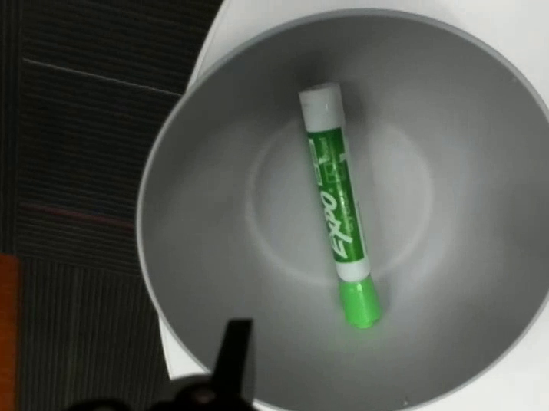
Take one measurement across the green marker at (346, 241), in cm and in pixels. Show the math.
Real size ≈ 11.9 cm
Endpoints: (318, 86), (363, 327)
Apparent size = √((363 − 318)² + (327 − 86)²) = 245 px
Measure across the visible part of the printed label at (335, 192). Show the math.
Real size ≈ 6.2 cm
Endpoints: (324, 132), (348, 261)
Apparent size = √((348 − 324)² + (261 − 132)²) = 131 px
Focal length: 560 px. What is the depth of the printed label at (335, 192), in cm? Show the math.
Distance from the camera = focal length × real size / apparent size = 560 × 6.2 / 131 = 26.5 cm
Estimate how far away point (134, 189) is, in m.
1.01
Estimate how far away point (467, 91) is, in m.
0.23
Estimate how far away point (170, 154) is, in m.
0.22
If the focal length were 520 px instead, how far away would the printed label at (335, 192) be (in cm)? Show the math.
Distance from the camera = focal length × real size / apparent size = 520 × 6.2 / 131 = 24.6 cm
